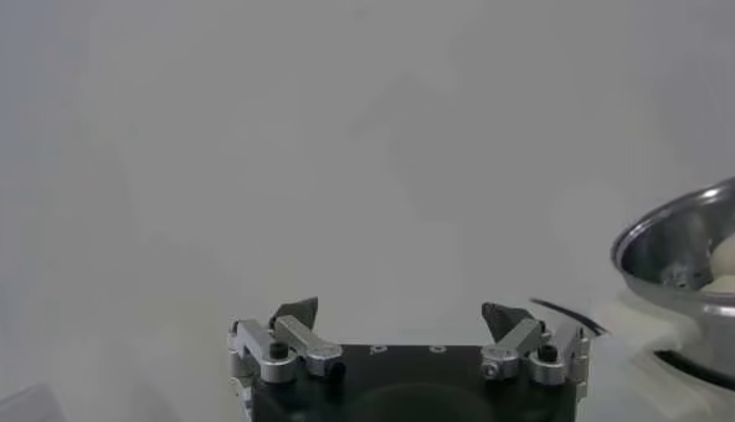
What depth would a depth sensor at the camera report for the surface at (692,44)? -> Maybe 61 centimeters.
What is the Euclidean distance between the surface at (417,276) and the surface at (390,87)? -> I get 29 centimeters.
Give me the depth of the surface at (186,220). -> Somewhere near 63 centimeters.
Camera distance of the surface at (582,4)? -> Its depth is about 60 centimeters.
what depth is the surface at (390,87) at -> Estimated at 61 centimeters.
